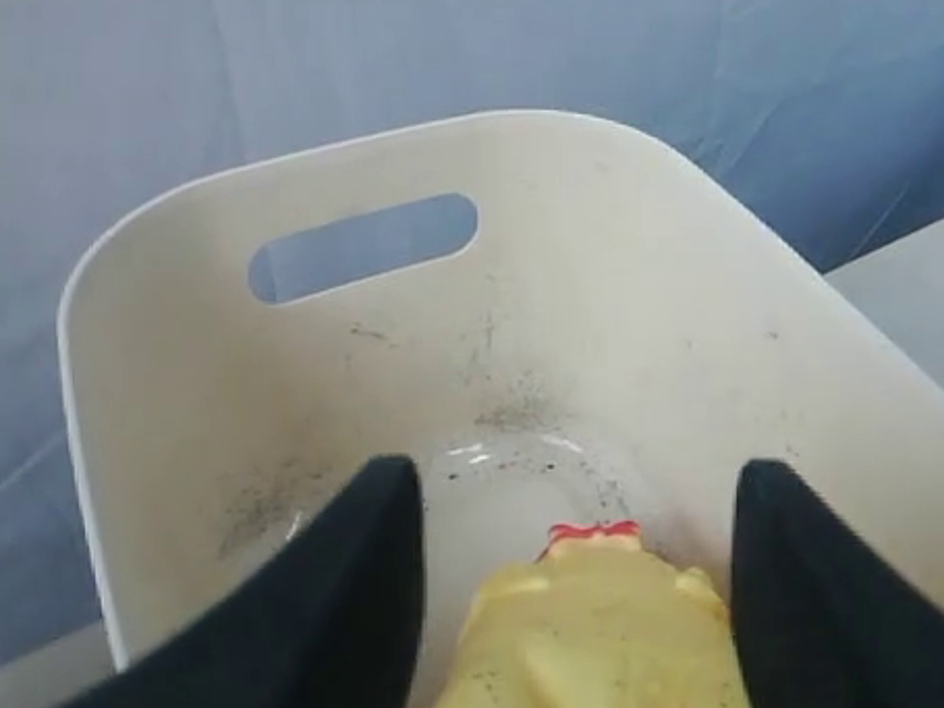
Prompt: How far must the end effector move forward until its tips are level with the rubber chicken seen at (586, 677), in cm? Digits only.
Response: 7.5

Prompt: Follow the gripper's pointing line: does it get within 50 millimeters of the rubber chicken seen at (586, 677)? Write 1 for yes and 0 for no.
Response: 0

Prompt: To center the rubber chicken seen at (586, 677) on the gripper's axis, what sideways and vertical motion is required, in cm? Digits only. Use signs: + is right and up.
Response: (0.1, -9.2)

